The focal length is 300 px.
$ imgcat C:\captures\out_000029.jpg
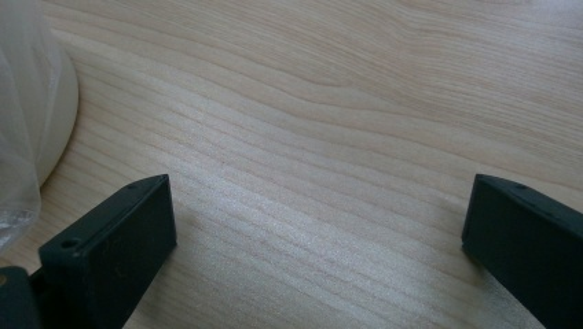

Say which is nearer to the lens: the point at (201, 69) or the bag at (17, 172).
the bag at (17, 172)
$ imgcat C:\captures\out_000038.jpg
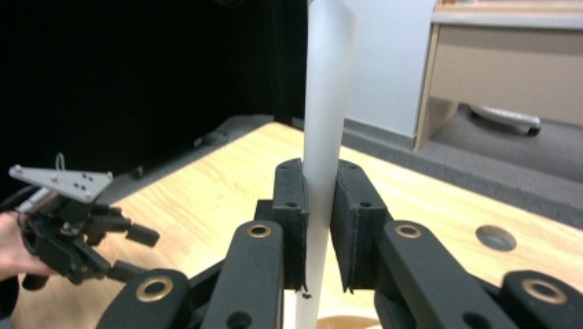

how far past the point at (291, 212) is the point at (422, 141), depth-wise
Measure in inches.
64.5 inches
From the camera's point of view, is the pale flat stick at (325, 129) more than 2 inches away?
yes
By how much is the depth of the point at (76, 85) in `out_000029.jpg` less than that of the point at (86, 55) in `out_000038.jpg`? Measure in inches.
44.0 inches
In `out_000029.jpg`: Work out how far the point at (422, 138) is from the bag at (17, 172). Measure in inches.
5.1 inches
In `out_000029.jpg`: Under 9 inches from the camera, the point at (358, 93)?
yes
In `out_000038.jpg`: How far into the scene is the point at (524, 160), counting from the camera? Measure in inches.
58.8 inches
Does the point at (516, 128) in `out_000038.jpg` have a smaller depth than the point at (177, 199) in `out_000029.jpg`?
no
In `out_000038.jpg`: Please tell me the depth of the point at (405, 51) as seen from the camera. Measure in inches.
58.1 inches
